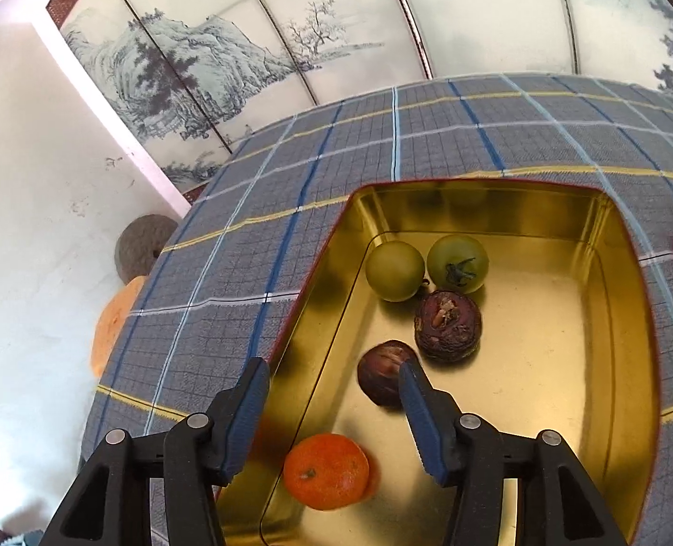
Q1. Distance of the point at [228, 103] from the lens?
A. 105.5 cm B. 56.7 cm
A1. A.

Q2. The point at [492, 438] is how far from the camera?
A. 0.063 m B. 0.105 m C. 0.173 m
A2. A.

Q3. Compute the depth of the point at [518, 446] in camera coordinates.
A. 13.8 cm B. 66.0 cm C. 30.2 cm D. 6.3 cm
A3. D.

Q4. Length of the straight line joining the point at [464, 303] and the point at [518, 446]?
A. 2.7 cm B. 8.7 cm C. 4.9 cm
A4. B.

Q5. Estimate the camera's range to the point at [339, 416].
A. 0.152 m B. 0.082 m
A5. A.

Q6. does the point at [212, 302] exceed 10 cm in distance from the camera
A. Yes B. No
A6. A.

